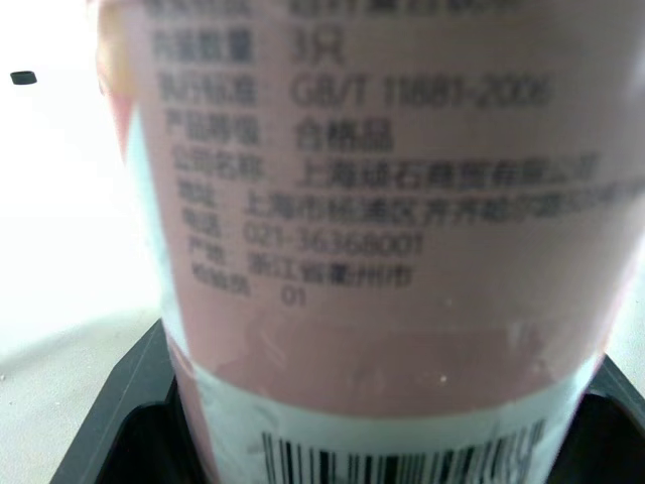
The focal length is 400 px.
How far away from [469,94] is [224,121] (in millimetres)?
27

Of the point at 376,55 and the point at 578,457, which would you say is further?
the point at 578,457

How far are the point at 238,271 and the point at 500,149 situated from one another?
34 mm

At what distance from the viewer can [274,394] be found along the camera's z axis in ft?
0.184

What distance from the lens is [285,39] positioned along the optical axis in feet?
0.132

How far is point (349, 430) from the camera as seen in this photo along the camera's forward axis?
5.7 cm

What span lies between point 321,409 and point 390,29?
0.048 metres

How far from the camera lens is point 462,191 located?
1.72 inches

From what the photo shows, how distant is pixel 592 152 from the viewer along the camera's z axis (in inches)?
1.73

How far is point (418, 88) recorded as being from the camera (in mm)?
40

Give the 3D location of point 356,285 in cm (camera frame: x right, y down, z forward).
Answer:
(0.4, 0.5, 4.8)

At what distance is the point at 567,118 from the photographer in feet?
0.137

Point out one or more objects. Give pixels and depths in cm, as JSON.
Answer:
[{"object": "printed label", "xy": [374, 231], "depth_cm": 4.6}]

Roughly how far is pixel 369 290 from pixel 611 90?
0.112 feet

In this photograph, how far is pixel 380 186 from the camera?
44mm

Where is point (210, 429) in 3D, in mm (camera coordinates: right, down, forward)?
(-17, 28, 60)
